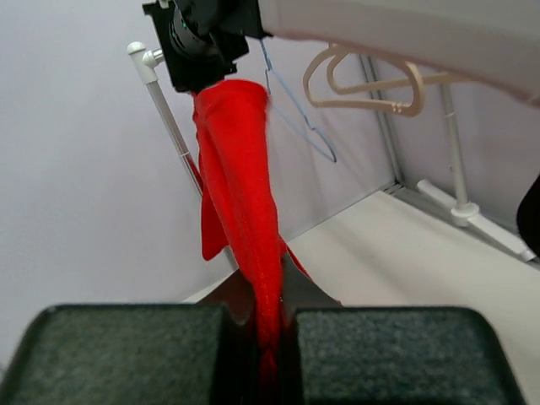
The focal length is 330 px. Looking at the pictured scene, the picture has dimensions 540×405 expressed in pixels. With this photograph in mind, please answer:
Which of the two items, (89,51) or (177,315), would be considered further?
(89,51)

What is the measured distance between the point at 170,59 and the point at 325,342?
0.39m

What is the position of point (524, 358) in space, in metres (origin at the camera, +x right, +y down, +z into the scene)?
(0.342, 0.208, 0.444)

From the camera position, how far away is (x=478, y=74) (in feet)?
0.50

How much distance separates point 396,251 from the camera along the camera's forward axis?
72.0cm

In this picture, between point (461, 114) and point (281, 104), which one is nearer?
point (461, 114)

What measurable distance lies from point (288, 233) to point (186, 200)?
30.5 cm

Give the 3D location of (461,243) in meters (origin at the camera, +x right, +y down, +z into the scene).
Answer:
(0.383, 0.078, 0.663)

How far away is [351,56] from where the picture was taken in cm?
84.6

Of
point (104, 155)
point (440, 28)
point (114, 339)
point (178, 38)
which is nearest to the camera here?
point (114, 339)

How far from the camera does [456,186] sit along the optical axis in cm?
69.9

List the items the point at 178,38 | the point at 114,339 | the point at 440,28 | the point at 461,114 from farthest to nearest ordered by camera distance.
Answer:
1. the point at 461,114
2. the point at 178,38
3. the point at 440,28
4. the point at 114,339

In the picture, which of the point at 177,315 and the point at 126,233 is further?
the point at 126,233

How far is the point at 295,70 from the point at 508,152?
1.618 feet

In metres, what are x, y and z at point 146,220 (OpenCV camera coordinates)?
(-0.314, 0.038, 0.815)

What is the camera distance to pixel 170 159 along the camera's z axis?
788 mm

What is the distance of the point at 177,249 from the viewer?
86.3 cm

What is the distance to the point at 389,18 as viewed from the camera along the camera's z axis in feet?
0.55

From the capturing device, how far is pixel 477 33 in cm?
14.4

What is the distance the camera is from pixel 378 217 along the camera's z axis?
85.4 centimetres

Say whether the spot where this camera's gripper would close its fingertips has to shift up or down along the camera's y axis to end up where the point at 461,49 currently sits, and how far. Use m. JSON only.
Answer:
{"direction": "up", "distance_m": 0.091}

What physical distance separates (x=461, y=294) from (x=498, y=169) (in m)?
0.27

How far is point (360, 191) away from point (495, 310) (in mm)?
515

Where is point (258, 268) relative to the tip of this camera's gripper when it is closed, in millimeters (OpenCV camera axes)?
(-3, 2, -46)

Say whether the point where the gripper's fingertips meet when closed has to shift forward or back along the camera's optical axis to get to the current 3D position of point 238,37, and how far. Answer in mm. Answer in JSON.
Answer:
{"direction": "forward", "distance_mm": 122}

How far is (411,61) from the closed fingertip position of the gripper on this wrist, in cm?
12.4

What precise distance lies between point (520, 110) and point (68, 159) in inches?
34.94
